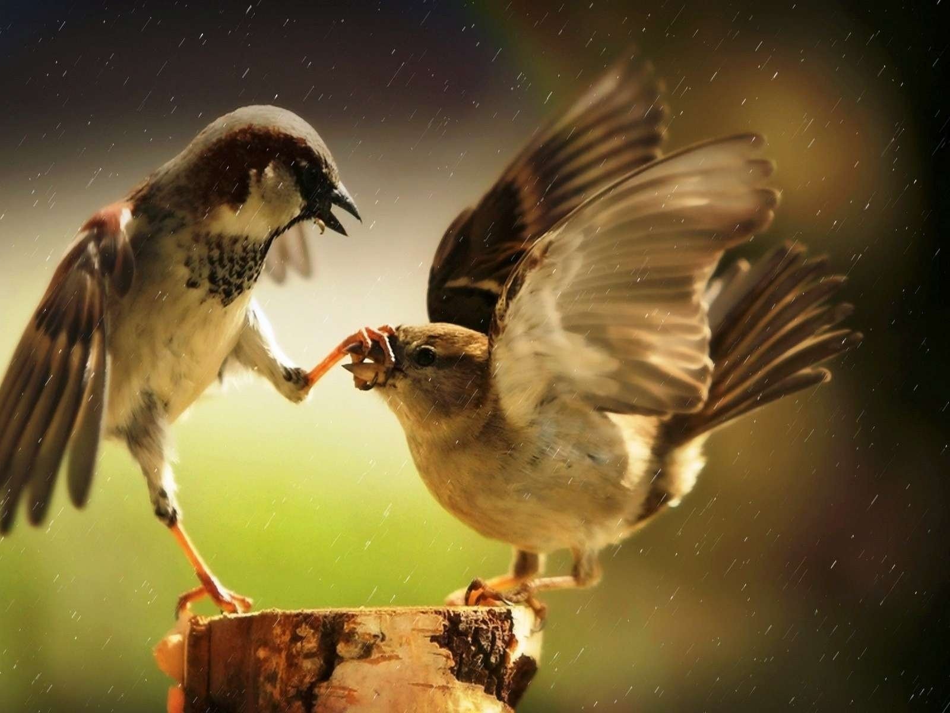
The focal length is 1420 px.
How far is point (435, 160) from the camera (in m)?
0.386
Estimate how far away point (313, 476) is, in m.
0.376
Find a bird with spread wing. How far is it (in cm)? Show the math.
Pixel: (595, 331)
Edges: (450, 600), (741, 135)
Size in pixels = √((741 - 450)² + (600 - 135)²) = 549 px
Actual size ≈ 10.8 cm
Depth = focal length × actual size / size in pixels = 1420 × 10.8 / 549 = 27.9 cm
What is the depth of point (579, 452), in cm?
27.9
